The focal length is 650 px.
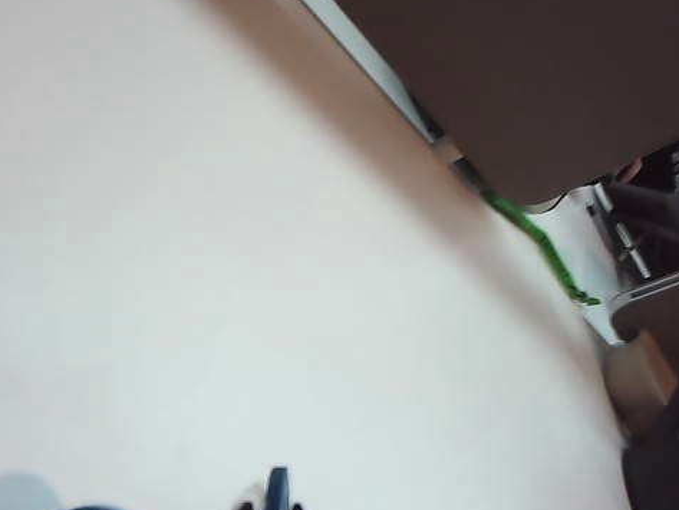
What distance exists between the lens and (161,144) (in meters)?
0.276

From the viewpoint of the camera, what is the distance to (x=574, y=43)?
0.466 m

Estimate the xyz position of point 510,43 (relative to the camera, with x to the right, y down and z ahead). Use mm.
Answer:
(121, -149, 467)

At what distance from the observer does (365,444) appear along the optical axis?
30.5 centimetres

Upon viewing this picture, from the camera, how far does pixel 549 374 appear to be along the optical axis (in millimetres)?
562

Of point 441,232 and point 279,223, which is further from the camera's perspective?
point 441,232

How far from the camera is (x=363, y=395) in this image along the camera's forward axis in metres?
0.321

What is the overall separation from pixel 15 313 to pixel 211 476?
0.279ft

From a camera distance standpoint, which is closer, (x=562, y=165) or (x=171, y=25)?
(x=171, y=25)

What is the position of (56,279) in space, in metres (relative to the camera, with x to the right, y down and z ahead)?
(-0.090, 0.008, 0.208)

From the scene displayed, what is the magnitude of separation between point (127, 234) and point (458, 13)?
1.008 feet

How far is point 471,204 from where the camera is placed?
580mm

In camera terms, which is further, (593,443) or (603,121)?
(593,443)

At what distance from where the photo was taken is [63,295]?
20.8cm

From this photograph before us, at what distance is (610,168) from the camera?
55.8cm

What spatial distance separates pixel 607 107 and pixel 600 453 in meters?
0.306

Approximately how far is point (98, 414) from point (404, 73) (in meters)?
0.364

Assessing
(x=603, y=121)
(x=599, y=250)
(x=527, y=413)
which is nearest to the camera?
(x=527, y=413)

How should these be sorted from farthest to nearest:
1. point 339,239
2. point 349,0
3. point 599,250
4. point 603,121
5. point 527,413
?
point 599,250
point 603,121
point 527,413
point 349,0
point 339,239

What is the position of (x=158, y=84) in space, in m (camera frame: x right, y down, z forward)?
(-0.081, -0.076, 0.292)

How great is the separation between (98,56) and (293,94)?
14.4 cm

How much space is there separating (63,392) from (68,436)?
0.043ft

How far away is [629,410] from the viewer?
0.681m
